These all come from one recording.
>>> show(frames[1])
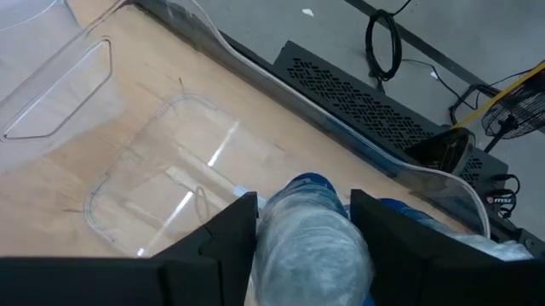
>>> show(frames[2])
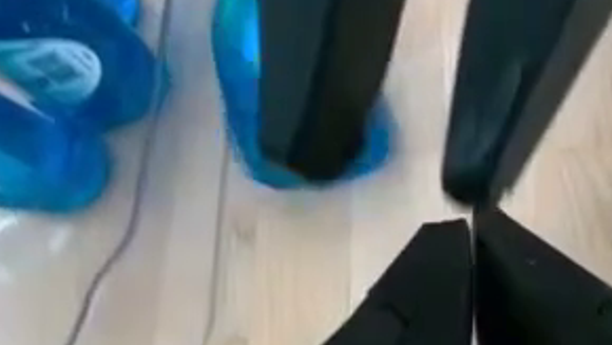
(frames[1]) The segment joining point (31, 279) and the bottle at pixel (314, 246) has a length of six centimetres.
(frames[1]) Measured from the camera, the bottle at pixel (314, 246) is seven centimetres away.
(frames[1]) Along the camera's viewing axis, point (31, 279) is four centimetres out.
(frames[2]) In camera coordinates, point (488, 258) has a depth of nine centimetres.
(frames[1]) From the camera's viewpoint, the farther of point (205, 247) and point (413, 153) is point (413, 153).
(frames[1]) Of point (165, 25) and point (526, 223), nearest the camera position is point (165, 25).
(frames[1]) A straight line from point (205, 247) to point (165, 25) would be twenty-eight centimetres long.
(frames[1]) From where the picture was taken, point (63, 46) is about fourteen centimetres away.
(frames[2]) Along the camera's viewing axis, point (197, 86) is thirty-eight centimetres out.
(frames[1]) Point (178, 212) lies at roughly twenty-three centimetres from the camera.
